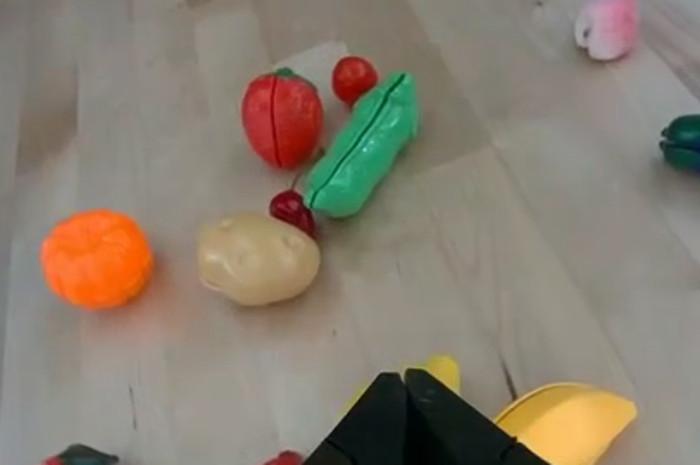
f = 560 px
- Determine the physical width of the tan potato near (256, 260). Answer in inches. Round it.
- I'd say 2 in.
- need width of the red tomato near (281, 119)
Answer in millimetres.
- It's about 42 mm across.
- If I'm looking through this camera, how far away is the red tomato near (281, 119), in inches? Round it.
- Estimated at 11 in.
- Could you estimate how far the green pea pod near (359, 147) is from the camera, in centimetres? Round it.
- 26 cm from the camera.
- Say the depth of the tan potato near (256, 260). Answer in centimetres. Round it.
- Roughly 24 cm from the viewpoint.
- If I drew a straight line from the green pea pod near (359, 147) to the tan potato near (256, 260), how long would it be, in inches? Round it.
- It comes to 3 in.
